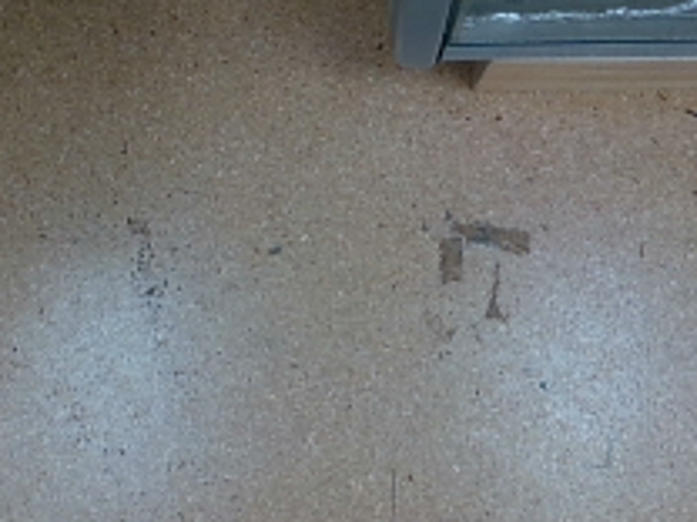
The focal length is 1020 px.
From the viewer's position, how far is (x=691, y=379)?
0.52 m

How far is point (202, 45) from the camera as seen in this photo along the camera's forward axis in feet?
1.70

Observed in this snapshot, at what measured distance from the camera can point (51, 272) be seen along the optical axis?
514 millimetres

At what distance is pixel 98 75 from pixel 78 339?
13.4 cm

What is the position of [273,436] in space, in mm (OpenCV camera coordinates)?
(-38, 89, 513)

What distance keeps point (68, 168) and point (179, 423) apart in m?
0.14

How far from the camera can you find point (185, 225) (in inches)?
20.27

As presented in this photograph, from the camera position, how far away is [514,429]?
51.5cm

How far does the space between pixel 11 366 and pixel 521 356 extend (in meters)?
0.26

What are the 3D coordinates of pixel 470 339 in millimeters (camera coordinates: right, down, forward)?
(61, 40, 516)

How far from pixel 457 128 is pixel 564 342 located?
4.72 inches

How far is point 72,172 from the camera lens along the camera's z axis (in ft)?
1.69

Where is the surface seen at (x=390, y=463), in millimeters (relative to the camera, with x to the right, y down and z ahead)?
(21, 102, 514)

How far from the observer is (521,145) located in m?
0.52

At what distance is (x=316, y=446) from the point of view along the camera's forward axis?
0.51m

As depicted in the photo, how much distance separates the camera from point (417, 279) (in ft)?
1.70

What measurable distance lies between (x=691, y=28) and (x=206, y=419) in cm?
28.7

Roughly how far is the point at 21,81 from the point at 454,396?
0.27m
